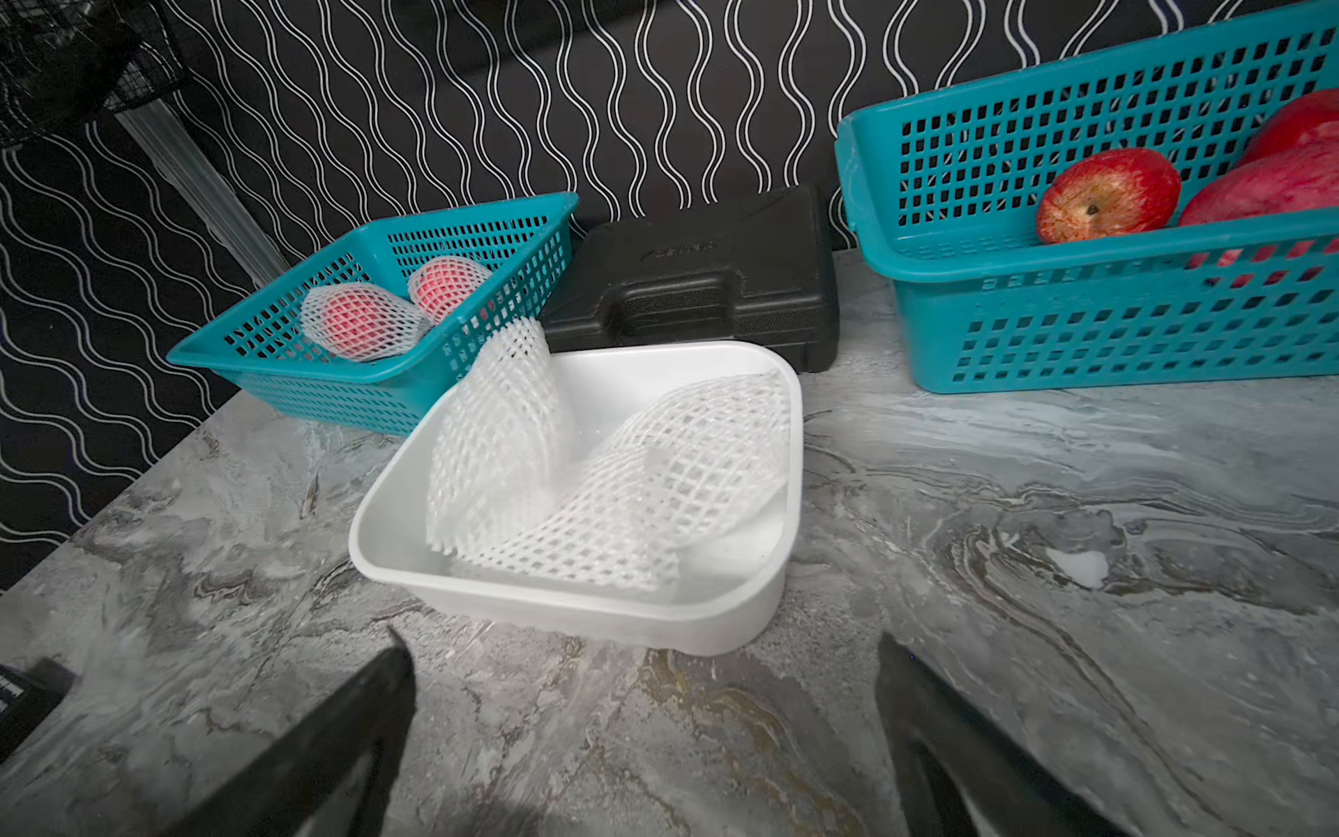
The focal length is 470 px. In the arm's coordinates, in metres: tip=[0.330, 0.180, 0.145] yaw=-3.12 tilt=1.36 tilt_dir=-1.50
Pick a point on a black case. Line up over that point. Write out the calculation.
Black case: at (695, 291)
Where the gripper would land: below the image
Error right in the image ~ 0.017 m
Error up in the image ~ 0.290 m
Image right, in the arm's axes = (cos(yaw), sin(yaw)) = (cos(-3.12), sin(-3.12)) = (-1.000, -0.022)
Image up, in the arm's axes = (-sin(yaw), cos(yaw)) = (0.022, -1.000)
Move = error right * image right + error up * image up = 0.017 * (-1.000, -0.022) + 0.290 * (0.022, -1.000) = (-0.011, -0.290) m
Target = tip + move = (0.330, 0.180) + (-0.011, -0.290) = (0.319, -0.110) m
Distance to move = sqrt((-0.011)**2 + (-0.290)**2) = 0.290 m
Lined up before moving (within 0.02 m)? 0.290 >= 0.02, so no
